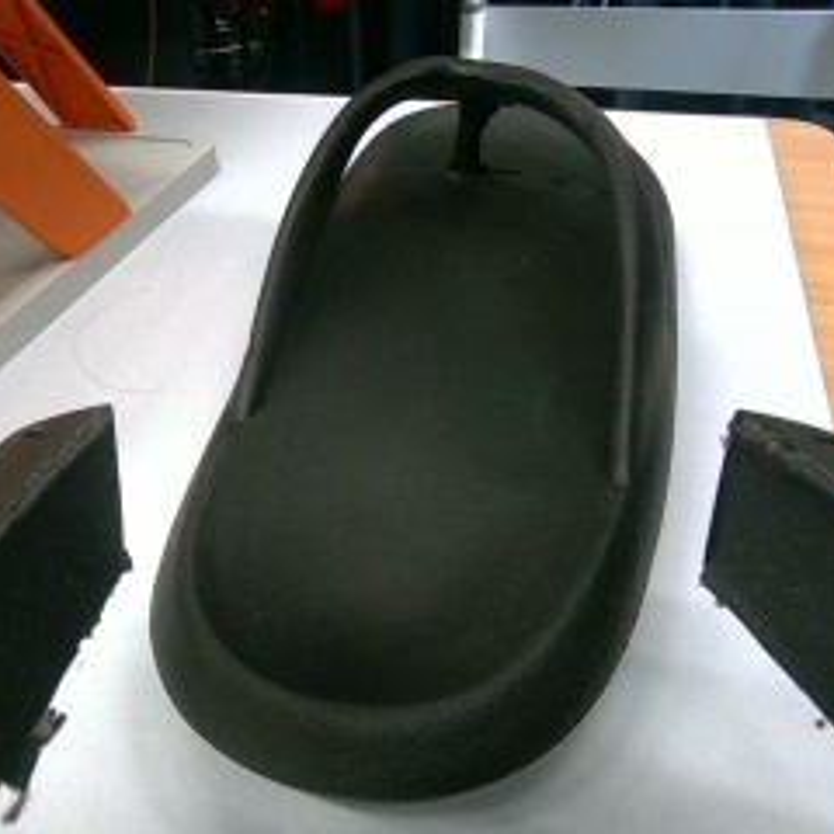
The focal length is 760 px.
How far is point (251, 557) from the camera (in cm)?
14.2
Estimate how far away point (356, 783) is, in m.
0.11
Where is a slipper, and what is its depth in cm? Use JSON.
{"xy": [408, 557], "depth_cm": 14.1}
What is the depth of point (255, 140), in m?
0.37
